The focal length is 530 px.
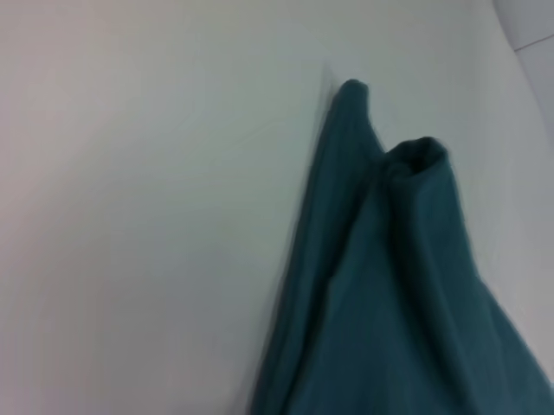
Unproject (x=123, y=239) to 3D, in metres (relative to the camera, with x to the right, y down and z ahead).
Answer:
(-0.045, 0.009, 0.160)

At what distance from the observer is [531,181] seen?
758 mm

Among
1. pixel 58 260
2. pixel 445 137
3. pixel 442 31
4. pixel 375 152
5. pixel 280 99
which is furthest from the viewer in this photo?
pixel 442 31

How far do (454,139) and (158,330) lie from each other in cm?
39.8

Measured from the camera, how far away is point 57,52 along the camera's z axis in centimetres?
15.9

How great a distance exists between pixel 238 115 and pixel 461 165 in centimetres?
32.2

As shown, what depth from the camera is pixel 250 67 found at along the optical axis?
243 millimetres

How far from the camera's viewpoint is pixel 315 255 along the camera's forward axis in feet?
0.796

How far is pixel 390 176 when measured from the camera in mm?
286

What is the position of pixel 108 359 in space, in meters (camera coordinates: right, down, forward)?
(-0.045, 0.041, 0.147)

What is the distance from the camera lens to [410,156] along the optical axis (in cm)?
29.6

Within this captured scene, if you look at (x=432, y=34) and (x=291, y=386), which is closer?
(x=291, y=386)

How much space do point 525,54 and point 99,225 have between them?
0.954m

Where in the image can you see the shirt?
(408, 303)

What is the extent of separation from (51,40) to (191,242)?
0.251 feet

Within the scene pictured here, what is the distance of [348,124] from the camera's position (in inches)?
12.01

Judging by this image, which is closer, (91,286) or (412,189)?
(91,286)

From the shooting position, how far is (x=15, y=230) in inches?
5.33
